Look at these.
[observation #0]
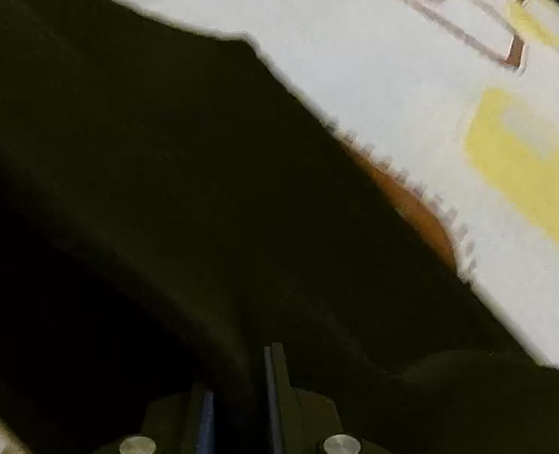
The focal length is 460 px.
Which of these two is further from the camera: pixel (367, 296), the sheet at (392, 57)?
the sheet at (392, 57)
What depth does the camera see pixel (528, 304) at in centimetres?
approximately 26.0 cm
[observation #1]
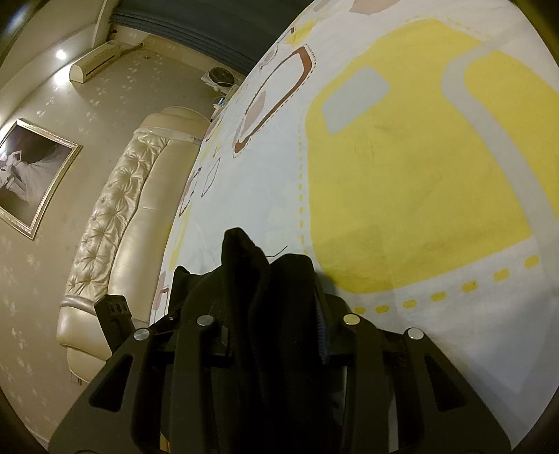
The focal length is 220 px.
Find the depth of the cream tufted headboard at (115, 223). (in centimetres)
approximately 97.7 cm
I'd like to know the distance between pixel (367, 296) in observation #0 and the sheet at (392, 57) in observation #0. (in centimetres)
approximately 29.9 cm
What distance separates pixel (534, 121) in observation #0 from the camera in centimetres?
approximately 44.6 cm
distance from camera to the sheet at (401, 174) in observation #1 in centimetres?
approximately 9.7 cm
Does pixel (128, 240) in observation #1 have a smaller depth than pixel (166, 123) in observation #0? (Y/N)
N
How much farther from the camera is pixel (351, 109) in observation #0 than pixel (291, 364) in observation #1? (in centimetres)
25.8 cm
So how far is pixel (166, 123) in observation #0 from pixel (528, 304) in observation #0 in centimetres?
approximately 23.9 cm
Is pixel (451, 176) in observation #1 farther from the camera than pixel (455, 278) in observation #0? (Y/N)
N
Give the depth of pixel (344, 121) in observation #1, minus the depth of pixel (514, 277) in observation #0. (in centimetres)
-12.1 cm
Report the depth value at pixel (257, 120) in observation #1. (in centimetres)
approximately 38.0 cm
